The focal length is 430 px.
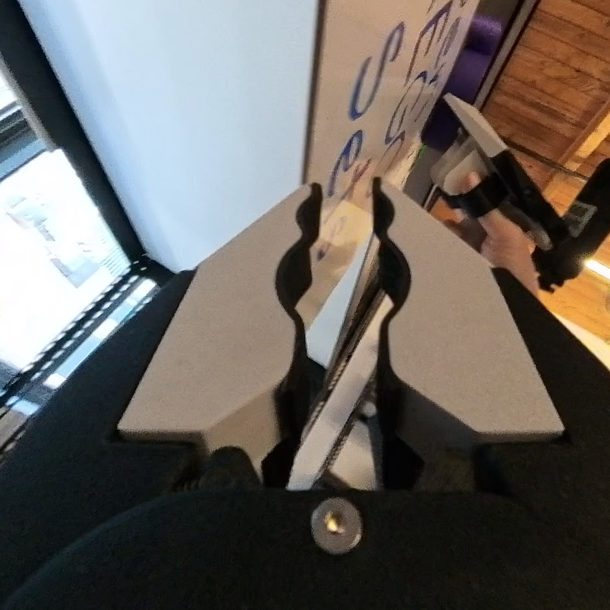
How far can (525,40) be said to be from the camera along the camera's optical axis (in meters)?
2.581

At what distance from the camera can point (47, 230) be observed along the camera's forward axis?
108.5cm

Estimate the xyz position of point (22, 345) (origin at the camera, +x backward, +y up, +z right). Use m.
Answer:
(-1.276, -0.084, -0.735)

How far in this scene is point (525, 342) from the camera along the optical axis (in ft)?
0.249

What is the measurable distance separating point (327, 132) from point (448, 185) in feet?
0.750

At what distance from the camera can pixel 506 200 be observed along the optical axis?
1.091 ft

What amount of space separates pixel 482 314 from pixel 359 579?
4.9cm

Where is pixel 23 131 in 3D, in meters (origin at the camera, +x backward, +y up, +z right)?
(-0.843, 0.343, -0.534)

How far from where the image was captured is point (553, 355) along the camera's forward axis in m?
0.074

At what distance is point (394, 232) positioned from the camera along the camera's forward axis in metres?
0.104

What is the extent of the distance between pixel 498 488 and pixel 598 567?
15mm

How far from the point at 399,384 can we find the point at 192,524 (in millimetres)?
34

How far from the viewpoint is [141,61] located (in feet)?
1.662

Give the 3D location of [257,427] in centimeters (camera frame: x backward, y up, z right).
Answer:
(-7.6, -1.8, -0.7)

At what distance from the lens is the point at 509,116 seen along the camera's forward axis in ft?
10.256

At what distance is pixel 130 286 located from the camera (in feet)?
4.040
